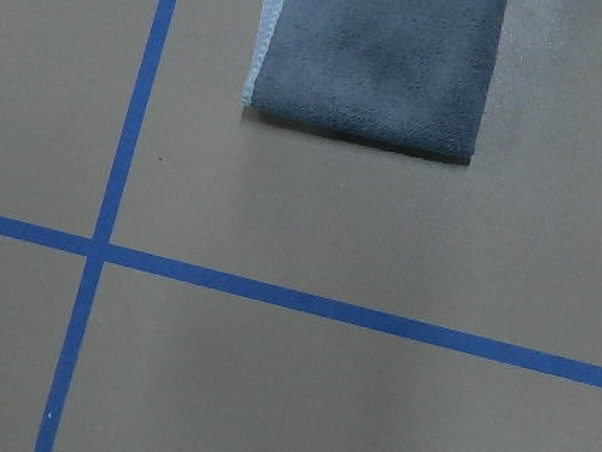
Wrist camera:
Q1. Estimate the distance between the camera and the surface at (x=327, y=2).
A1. 13.8 in.

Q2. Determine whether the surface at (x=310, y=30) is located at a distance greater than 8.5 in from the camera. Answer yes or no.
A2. Yes.

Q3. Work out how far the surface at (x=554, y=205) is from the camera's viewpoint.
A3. 13.1 in.

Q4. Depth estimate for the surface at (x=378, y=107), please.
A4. 13.4 in.

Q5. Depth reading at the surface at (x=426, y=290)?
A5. 13.2 in.

